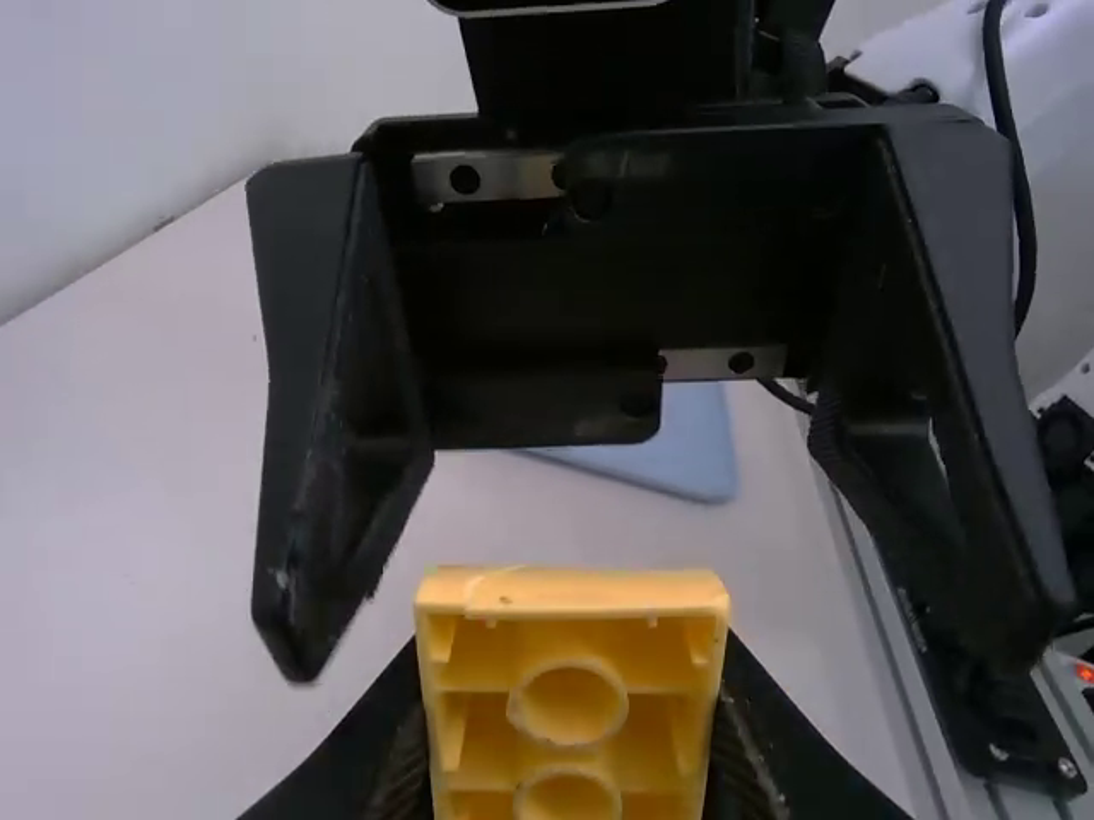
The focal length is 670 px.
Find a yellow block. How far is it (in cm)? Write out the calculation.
Position in the image: (573, 591)
Edge pixels: (423, 693), (718, 693)
Size in pixels = 718 - 423 = 295 px
True size: about 3.2 cm
Distance from the camera = focal length * true size / size in pixels = 670 * 3.2 / 295 = 7.3 cm
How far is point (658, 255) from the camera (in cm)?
12.7
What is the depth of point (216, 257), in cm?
64.2
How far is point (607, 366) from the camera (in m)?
0.141
